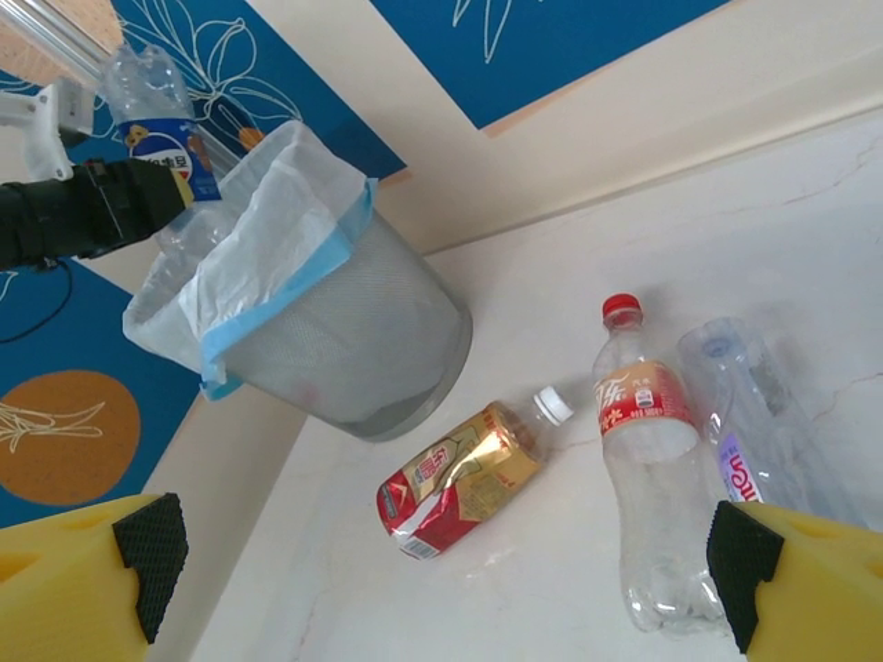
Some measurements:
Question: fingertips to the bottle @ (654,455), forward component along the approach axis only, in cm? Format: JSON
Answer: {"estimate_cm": 20.5}

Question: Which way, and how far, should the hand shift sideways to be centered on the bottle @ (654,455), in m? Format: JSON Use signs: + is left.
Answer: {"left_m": -0.134}

